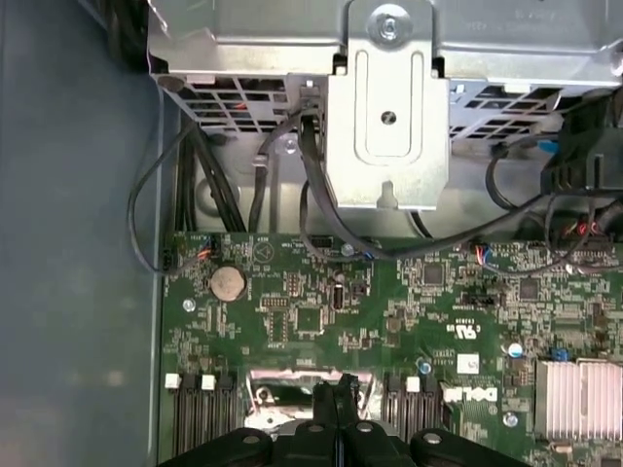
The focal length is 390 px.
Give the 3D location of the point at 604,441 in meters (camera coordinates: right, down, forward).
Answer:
(0.178, 0.123, 0.231)

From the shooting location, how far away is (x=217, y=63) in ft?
0.510

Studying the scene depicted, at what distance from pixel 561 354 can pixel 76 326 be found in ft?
0.831

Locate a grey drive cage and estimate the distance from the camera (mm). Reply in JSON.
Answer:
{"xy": [389, 116], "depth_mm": 154}

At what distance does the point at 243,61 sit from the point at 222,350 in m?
0.162

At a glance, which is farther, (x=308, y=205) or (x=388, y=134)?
(x=308, y=205)

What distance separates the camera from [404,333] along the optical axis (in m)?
0.233

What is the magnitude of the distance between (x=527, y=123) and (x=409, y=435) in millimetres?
189

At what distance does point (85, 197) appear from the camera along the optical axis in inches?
6.21

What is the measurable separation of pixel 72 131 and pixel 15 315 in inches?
2.82

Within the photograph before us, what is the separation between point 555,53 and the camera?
0.154 m

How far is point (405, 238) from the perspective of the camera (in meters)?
0.235

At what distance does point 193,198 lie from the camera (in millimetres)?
251

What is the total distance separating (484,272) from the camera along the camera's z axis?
0.765 ft

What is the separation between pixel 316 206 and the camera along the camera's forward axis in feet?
0.814

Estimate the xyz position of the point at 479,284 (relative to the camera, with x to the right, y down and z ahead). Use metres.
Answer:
(0.103, 0.028, 0.233)

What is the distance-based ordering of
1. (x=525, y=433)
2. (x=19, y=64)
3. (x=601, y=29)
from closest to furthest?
(x=19, y=64)
(x=601, y=29)
(x=525, y=433)

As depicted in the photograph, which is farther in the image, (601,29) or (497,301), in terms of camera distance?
(497,301)
